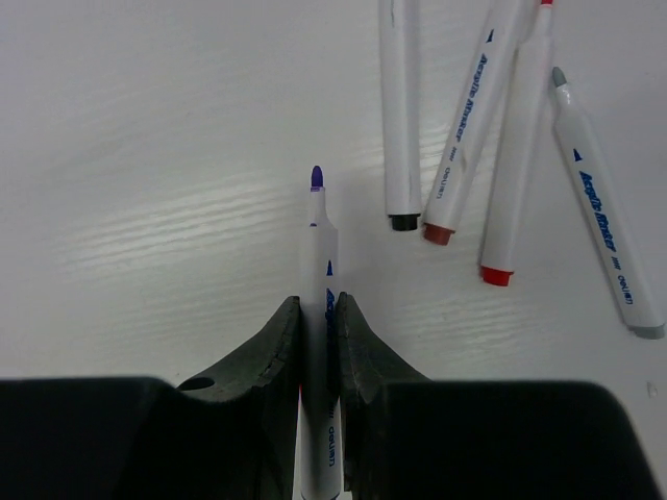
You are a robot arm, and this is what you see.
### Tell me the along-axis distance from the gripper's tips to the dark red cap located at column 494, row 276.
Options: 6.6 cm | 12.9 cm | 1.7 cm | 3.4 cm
1.7 cm

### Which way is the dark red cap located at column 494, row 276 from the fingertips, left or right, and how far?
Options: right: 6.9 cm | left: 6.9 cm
right: 6.9 cm

